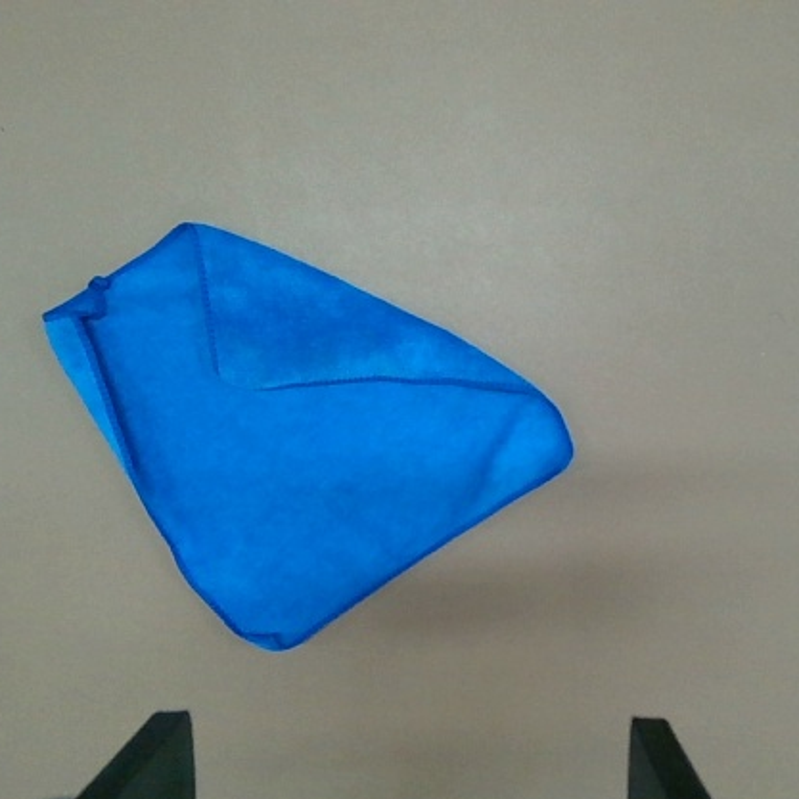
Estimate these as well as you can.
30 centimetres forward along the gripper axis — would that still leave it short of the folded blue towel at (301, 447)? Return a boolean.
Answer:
True
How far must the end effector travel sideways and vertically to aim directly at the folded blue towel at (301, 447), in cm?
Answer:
10.5 left, 2.7 up
